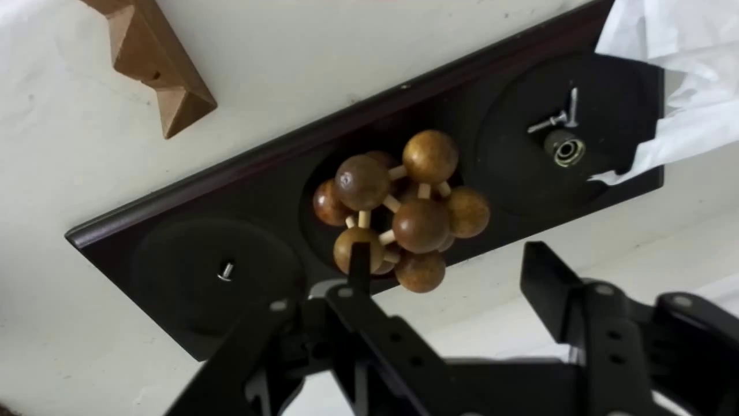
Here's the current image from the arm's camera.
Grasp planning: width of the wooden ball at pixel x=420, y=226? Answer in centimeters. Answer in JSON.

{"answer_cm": 2.4}

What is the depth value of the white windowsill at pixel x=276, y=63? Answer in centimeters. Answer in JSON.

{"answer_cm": 18.4}

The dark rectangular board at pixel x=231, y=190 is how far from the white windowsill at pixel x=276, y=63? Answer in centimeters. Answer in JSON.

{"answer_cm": 6.4}

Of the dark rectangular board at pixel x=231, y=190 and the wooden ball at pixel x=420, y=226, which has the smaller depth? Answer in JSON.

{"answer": "wooden ball"}

